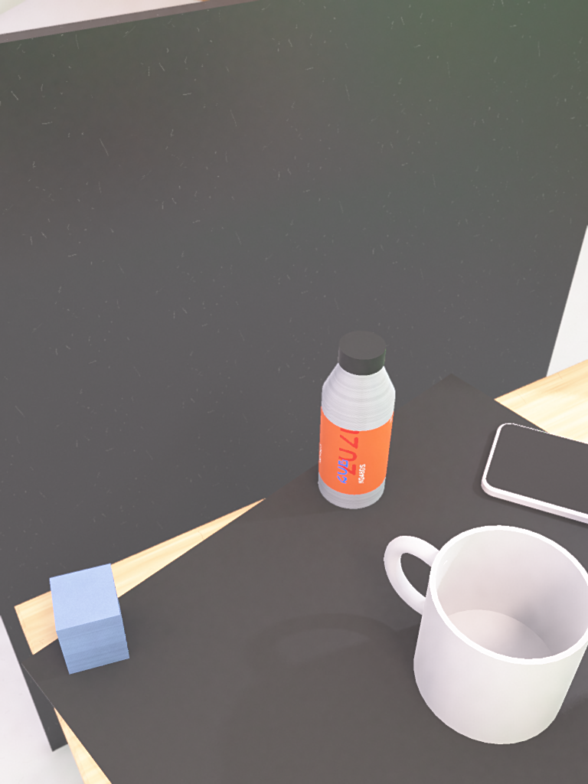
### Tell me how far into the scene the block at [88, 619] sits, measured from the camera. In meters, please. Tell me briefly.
Close to 0.476 m.

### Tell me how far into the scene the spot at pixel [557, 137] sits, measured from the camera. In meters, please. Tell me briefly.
Close to 1.002 m.

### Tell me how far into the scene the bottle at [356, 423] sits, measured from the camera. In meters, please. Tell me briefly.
Close to 0.544 m.

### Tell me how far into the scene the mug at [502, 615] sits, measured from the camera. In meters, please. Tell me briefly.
Close to 0.529 m.

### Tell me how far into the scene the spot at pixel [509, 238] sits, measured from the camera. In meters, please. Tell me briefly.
Close to 1.066 m.

